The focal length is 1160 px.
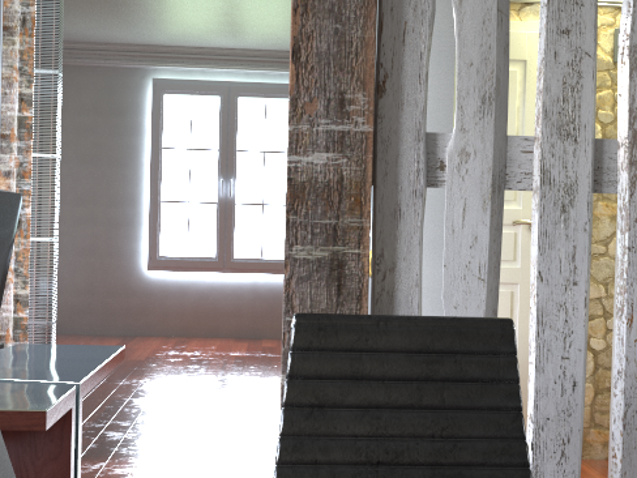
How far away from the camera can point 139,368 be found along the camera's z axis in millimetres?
9402

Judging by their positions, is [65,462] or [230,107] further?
[230,107]

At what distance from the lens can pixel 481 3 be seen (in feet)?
8.10

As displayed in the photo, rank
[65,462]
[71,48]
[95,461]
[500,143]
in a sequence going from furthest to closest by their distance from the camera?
[71,48]
[95,461]
[65,462]
[500,143]

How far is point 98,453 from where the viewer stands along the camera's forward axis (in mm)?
5927

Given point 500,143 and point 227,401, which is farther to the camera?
point 227,401

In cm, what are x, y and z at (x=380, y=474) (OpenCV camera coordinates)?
(11, 43, 208)

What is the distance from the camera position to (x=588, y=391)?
6.04 m

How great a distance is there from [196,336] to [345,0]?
9963mm

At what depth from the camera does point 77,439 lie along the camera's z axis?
3.77 m

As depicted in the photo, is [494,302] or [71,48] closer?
[494,302]

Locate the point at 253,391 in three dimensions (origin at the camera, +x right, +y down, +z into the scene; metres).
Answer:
(-0.46, 1.09, 8.29)

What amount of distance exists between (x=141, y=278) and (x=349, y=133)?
391 inches

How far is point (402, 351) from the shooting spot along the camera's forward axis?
213 cm

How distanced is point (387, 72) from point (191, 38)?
924 cm

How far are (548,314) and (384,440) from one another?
22.7 inches

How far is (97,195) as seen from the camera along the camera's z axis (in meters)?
12.1

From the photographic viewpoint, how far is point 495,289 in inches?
98.0

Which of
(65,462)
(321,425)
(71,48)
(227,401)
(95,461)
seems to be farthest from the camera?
(71,48)

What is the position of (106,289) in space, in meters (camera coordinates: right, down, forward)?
(-2.20, 0.52, 12.13)

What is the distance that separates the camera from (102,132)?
1211 cm

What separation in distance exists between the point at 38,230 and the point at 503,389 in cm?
382

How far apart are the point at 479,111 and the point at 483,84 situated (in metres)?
0.06
